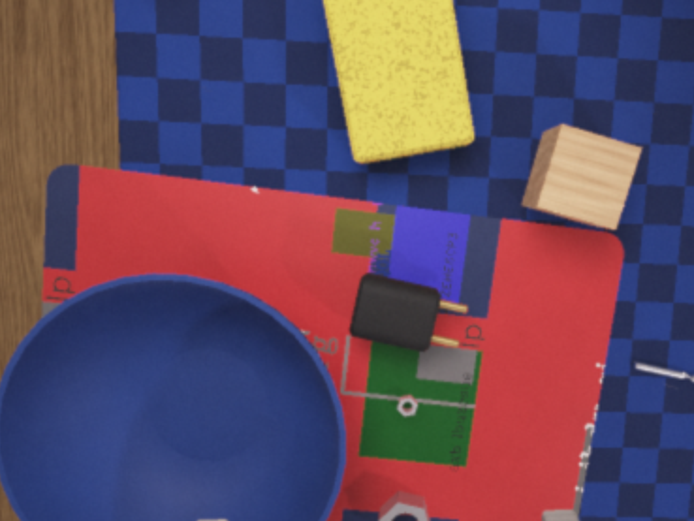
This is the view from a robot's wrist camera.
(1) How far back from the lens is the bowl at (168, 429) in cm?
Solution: 33.9 cm
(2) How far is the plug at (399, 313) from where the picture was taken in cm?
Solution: 29.7 cm
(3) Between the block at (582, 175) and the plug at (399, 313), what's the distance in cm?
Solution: 11.0 cm
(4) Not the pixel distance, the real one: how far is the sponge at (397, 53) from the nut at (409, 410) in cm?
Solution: 18.5 cm
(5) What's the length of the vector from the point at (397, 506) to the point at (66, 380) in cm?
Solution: 18.1 cm
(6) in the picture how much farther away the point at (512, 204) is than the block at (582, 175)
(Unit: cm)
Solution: 4.3 cm
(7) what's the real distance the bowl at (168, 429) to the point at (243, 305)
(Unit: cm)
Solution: 9.1 cm
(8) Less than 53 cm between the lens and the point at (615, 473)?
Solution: Yes
